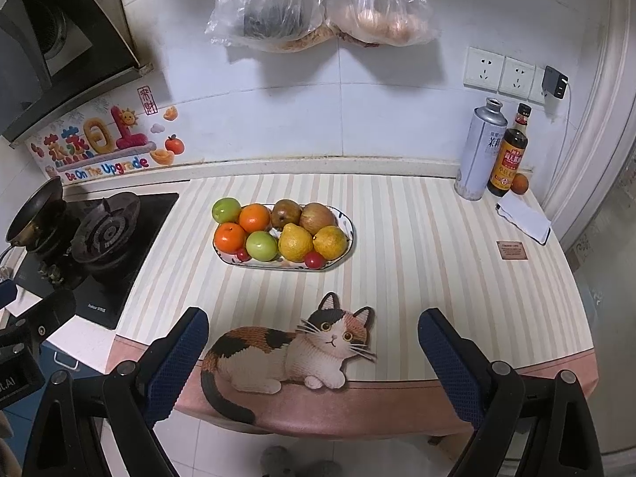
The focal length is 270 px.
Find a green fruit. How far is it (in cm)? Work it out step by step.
Location: (226, 210)
Edge pixels: (211, 211), (240, 209)
Span in the image = sqrt((240 - 211)**2 + (211 - 209)**2) = 29 px
Real span ~ 5.9 cm
Depth = focal length * real span / span in the image = 270 * 5.9 / 29 = 54.9 cm
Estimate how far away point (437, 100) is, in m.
0.493
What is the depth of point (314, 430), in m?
0.319
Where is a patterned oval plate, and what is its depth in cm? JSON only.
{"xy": [234, 260], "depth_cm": 50.7}
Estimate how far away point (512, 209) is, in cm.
52.4
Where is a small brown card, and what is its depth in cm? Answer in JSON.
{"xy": [511, 250], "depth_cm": 47.5}
